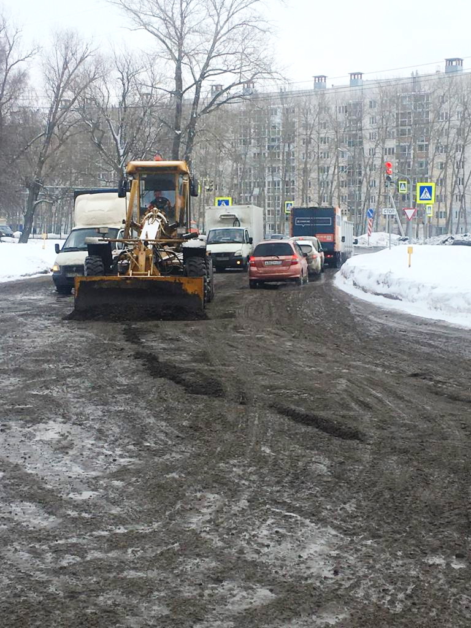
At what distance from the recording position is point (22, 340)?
1219 centimetres

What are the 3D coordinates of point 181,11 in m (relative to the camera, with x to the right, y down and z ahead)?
(-3.09, -17.22, 45.84)

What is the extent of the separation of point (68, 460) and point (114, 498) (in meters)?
0.94

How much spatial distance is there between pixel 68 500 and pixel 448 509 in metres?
2.26

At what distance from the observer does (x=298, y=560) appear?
399 centimetres

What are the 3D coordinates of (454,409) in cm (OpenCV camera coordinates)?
(203, 89, 748)

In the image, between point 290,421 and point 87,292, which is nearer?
point 290,421

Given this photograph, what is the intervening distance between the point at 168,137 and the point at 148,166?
4145 cm

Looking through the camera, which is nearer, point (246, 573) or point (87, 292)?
point (246, 573)

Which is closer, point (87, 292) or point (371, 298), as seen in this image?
point (87, 292)

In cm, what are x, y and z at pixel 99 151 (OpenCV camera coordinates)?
(-1011, -1208, 5988)

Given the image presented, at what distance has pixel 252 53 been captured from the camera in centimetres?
4575

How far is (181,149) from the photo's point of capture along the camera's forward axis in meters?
69.8

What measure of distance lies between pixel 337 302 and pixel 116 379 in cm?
1139

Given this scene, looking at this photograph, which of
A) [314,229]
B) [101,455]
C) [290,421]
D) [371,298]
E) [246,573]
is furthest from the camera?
[314,229]

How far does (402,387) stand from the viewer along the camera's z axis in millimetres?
8477

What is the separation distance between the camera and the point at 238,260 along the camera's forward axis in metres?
33.8

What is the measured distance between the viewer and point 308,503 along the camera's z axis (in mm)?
4828

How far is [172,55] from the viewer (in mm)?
46688

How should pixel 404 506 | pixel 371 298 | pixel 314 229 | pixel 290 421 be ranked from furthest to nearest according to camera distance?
pixel 314 229 > pixel 371 298 > pixel 290 421 > pixel 404 506

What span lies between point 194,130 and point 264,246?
2430cm

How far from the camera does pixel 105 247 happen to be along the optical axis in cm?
1784

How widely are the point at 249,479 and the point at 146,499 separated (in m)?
0.76
